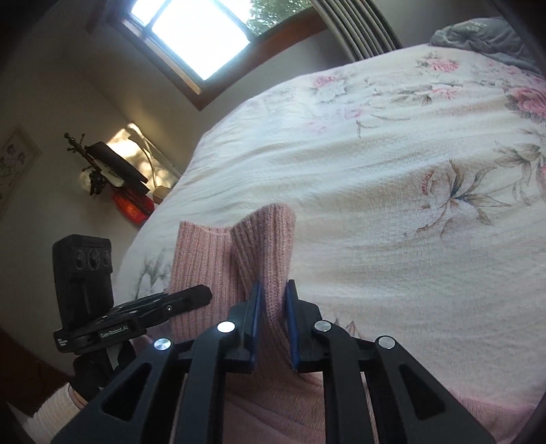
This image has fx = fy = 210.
Straight-line distance, the dark stand located at (102, 164) to point (386, 285)?
Answer: 2.14 m
Identify the one closer to the camera: the dark stand located at (102, 164) or point (264, 63).
Answer: point (264, 63)
For this image, determine the depth of point (149, 90).
Answer: 1.49 m
How long would a straight line from point (128, 81) to point (149, 90) be?
Answer: 0.34 m
Checking: how far is point (128, 81) from my camera right now?
Answer: 1.39 m
In this picture, how far from the camera is point (357, 351)?
Answer: 0.06 m
